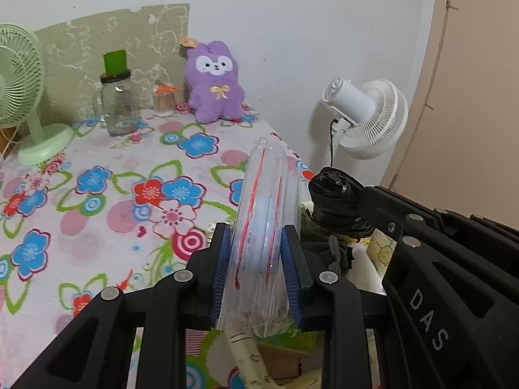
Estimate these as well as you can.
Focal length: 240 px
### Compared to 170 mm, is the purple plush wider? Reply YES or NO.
NO

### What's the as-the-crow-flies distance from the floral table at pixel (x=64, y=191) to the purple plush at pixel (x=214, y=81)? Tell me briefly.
That's roughly 397 mm.

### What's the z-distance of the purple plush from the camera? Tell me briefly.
About 533 mm from the camera.

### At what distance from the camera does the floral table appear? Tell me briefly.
I'd estimate 335 mm.

